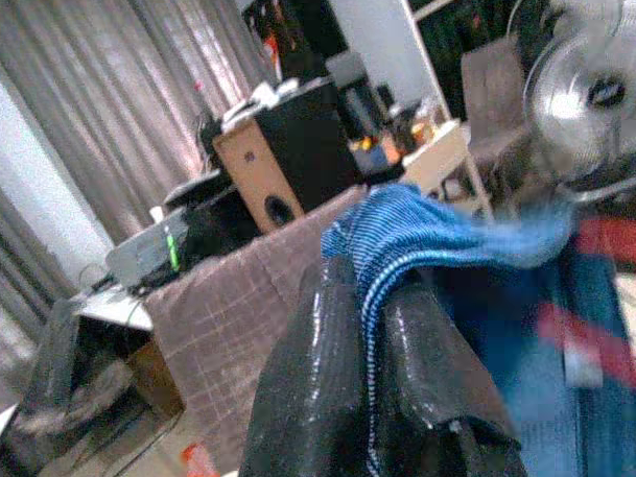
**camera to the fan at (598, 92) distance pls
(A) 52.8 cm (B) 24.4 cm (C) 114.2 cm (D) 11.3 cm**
(C) 114.2 cm

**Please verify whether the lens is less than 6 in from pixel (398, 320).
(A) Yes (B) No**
(A) Yes

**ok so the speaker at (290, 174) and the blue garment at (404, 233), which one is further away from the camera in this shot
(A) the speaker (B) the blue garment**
(A) the speaker

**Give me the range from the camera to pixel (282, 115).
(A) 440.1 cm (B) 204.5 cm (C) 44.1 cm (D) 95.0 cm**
(D) 95.0 cm

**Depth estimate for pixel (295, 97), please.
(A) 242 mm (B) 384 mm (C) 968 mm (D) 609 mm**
(C) 968 mm

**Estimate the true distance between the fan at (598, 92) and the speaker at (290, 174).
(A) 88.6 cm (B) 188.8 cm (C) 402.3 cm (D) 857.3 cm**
(A) 88.6 cm

